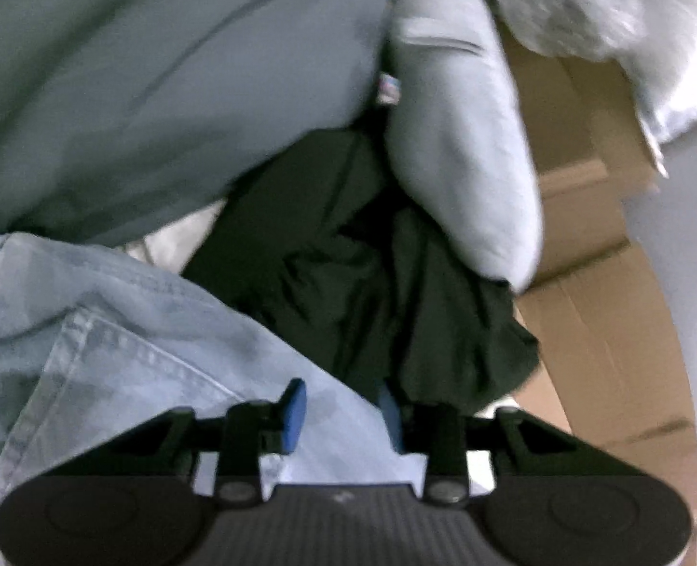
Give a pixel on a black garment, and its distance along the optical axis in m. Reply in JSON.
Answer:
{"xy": [356, 276], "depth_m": 0.247}

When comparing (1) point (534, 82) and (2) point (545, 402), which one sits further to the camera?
(2) point (545, 402)

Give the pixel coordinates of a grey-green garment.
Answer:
(154, 84)

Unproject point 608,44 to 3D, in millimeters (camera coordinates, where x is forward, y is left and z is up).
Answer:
(207, -234, 217)

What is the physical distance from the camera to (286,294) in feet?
0.769

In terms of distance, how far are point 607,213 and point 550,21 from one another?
0.232 metres

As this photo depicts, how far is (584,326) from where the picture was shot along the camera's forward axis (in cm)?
42.9

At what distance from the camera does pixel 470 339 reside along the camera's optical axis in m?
0.251

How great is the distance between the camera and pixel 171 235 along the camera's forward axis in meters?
0.227

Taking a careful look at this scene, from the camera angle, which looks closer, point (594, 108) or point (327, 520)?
point (327, 520)

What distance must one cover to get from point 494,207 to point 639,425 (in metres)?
0.475

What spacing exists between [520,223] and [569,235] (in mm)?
269

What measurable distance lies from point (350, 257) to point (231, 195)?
0.307 feet

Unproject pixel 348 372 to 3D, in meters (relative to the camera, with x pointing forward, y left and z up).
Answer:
(0.239, 0.000, -0.060)

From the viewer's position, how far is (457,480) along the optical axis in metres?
0.060

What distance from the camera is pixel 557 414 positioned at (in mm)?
454

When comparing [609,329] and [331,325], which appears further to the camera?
[609,329]

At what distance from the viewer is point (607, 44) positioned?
20.9 cm

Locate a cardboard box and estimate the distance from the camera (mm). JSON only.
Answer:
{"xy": [588, 276], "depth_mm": 404}

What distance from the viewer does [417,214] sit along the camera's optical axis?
24.6cm
